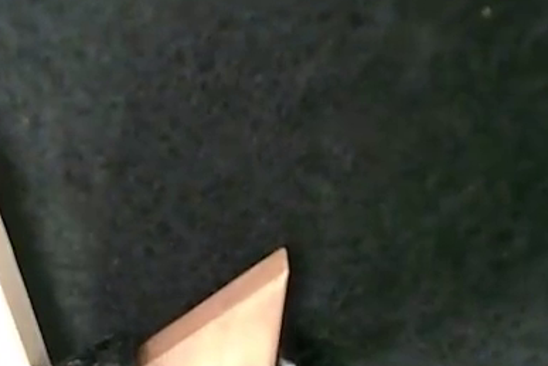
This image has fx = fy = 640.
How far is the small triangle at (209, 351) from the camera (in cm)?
11.4
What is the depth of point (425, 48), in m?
0.09
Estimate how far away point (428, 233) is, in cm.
10.3
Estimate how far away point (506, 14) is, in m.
0.08
